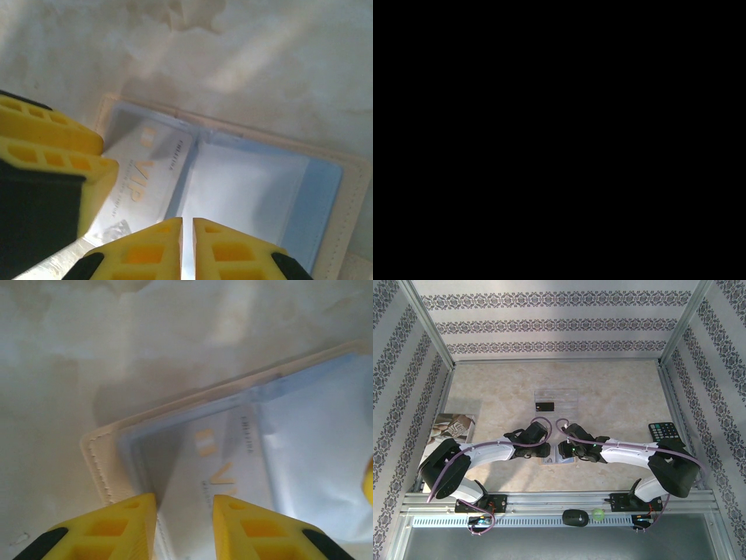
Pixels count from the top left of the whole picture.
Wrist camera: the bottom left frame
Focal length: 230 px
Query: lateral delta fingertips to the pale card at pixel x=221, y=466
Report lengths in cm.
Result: The side-to-side move that centers the gripper on the pale card at pixel x=221, y=466 is 1.8 centimetres right.
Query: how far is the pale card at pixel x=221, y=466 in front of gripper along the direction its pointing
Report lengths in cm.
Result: Along the tool axis, the pale card at pixel x=221, y=466 sits beyond the tool tip by 2.0 centimetres.
